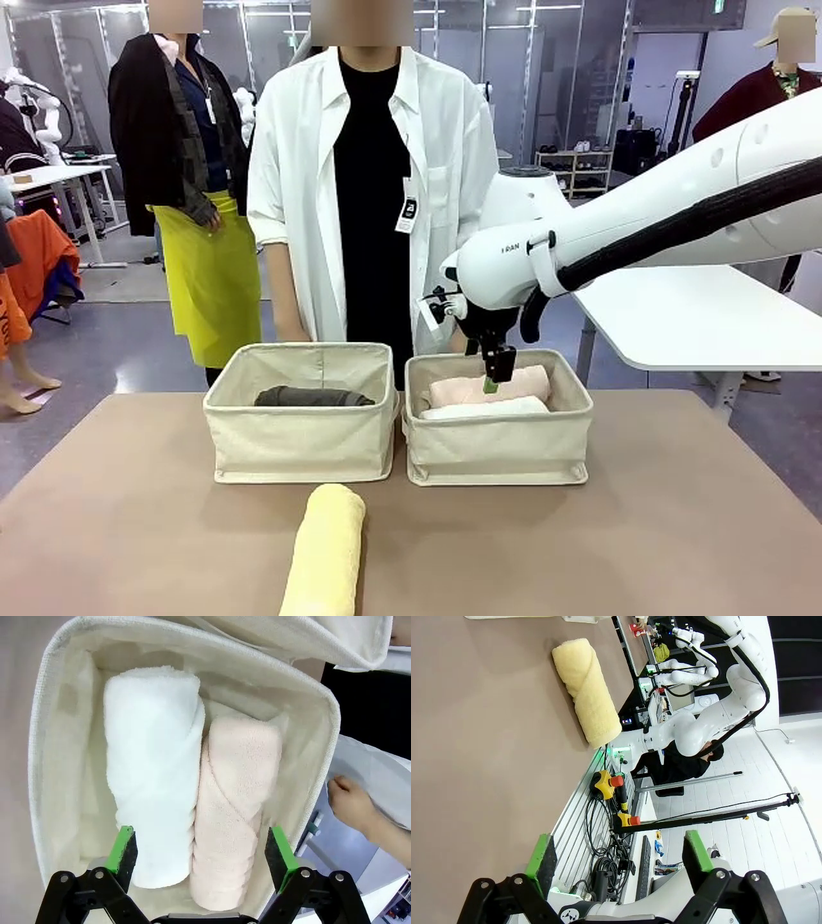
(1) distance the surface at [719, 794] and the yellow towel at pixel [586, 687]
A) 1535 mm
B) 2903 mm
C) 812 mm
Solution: B)
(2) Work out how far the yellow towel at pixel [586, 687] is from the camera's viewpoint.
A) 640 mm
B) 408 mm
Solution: B)
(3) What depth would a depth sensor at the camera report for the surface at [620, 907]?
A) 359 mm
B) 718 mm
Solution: A)
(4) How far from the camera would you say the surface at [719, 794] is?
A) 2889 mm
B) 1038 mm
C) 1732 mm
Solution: A)
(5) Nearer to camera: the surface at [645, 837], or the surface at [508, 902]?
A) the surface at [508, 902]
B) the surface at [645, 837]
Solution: A)
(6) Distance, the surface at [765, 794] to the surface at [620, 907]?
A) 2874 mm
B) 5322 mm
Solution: A)
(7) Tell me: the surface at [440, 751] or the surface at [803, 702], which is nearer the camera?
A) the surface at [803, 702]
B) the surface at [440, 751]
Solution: B)
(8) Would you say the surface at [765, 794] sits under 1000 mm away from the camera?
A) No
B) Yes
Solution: A)
